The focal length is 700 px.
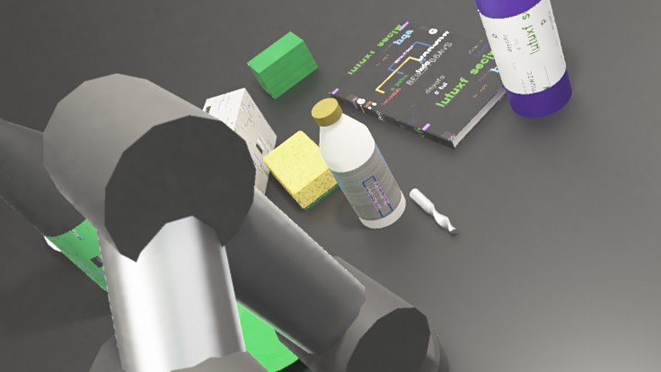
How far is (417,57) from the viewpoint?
3.268ft

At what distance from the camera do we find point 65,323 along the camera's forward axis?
95.5cm

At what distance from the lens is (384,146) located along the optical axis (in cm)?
92.2

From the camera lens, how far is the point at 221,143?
1.364 feet

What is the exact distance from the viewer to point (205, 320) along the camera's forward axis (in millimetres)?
412

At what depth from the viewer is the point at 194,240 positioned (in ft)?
1.373

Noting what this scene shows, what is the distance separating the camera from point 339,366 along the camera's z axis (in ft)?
1.862

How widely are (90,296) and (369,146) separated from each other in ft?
1.536

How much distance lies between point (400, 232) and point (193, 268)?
1.398 ft

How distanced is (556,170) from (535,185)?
0.029 m

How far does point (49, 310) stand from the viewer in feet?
3.240

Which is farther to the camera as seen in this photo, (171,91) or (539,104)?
(171,91)

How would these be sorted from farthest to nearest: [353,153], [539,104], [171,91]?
[171,91], [539,104], [353,153]

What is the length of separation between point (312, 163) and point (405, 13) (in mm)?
362

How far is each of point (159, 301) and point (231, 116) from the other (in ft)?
1.828

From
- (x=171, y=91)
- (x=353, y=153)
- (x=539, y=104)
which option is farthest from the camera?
(x=171, y=91)

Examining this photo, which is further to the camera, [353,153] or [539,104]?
[539,104]

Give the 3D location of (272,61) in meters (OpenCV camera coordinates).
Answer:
(-0.089, -0.191, 1.078)

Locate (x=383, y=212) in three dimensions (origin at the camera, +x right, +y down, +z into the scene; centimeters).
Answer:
(6.2, 3.1, 80.9)

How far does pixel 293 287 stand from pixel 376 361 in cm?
11.8

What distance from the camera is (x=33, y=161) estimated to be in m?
0.761

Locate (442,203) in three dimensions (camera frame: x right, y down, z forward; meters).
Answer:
(0.130, 0.020, 0.811)
